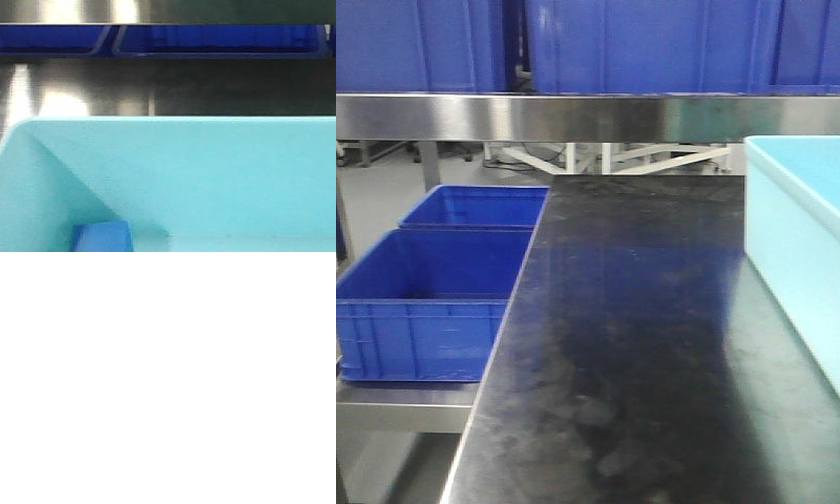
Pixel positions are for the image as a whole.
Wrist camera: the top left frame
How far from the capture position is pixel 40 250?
13.96 inches

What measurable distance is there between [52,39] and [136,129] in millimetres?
1103

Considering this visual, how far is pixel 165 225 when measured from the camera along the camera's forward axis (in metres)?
0.379

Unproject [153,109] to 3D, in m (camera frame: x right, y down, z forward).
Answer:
(-0.013, -0.015, 0.506)

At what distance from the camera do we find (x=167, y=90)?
52.9cm

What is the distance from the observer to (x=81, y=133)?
0.341 m

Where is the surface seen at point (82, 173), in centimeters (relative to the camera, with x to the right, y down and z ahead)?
(-5.6, 3.1, 36.0)

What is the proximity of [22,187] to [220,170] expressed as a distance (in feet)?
0.397

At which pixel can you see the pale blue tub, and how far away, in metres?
(8, 187), 0.323 metres

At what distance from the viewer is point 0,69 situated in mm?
588

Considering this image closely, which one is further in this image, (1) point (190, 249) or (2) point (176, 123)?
(1) point (190, 249)

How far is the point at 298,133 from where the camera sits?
0.320 meters

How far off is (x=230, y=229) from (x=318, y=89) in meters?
0.196

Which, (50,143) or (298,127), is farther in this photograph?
(50,143)

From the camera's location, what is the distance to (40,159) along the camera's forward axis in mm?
352

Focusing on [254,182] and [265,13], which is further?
[265,13]

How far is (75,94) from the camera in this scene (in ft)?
1.764

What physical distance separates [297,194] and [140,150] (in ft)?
0.351
